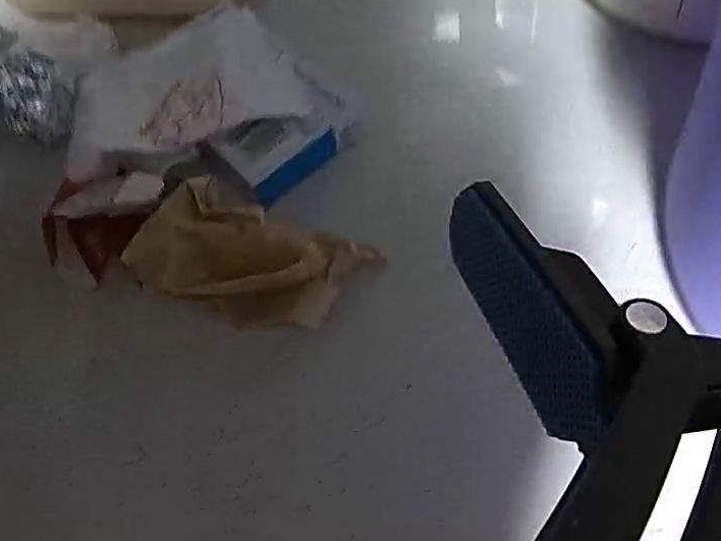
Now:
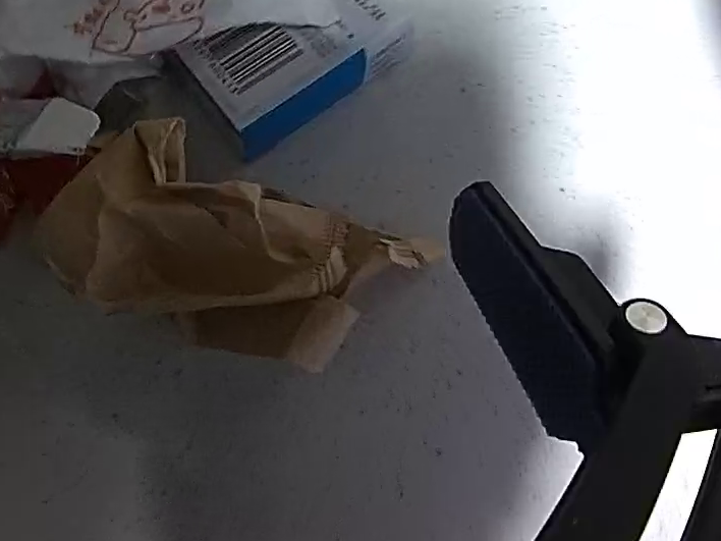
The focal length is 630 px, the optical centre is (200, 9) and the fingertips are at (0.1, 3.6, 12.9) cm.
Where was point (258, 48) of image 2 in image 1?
[262, 134]
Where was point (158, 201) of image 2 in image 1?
[202, 221]
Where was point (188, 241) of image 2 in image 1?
[223, 245]
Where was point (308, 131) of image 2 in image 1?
[299, 185]
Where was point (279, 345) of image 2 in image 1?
[285, 309]
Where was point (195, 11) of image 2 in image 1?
[218, 114]
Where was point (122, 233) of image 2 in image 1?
[183, 244]
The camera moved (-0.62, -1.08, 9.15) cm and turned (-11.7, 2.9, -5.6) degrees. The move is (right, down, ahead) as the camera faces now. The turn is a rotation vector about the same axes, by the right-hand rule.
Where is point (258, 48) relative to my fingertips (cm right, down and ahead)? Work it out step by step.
Same point in image 1: (262, 134)
Lens distortion: too large to triangulate
Depth ~ 17.2 cm
Right of the camera = (x - centre x) * depth / focal length = (258 - 200) * 17.2 / 630 = 1.6 cm
Down from the camera = (y - centre y) * depth / focal length = (48 - 9) * 17.2 / 630 = 1.1 cm
Offset = (right, down, depth) - fingertips = (1.6, 1.1, 17.2) - (0.1, 3.6, 12.9) = (1.5, -2.5, 4.3) cm
Between the fingers? no
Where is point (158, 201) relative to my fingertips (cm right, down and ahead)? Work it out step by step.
Same point in image 1: (202, 221)
Lens distortion: small
Without the rotation = (202, 221) rotated by (11.7, -2.9, 5.6) degrees = (157, 83)
Parallax in y = 83 - 201 = -118 px
Pixels from centre = 83 - 9 = 74 px
Depth = (focal length * move down - pixels from centre * move ahead) / parallax = (630 * (-1.08) - 74 * 9.15) / (-118) = (-680.4 - 677.1) / (-118) = -1357.5 / (-118) = 11.5 cm
Right of the camera = (x - centre x) * depth / focal length = (158 - 200) * 11.5 / 630 = -0.8 cm
Down from the camera = (y - centre y) * depth / focal length = (201 - 9) * 11.5 / 630 = 3.5 cm
Offset = (right, down, depth) - fingertips = (-0.8, 3.5, 11.5) - (0.1, 3.6, 12.9) = (-0.9, -0.1, -1.4) cm
Between the fingers? yes
